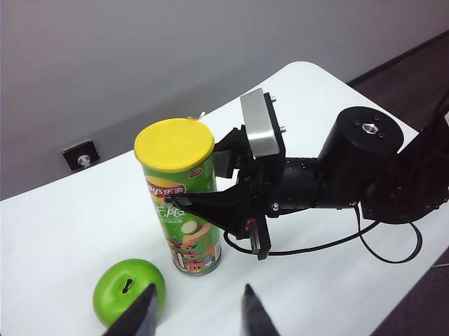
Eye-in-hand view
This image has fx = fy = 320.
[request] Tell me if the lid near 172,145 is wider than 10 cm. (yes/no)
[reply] No.
